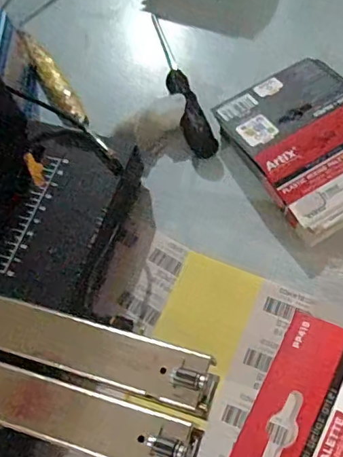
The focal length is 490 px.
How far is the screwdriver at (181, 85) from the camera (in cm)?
42.4
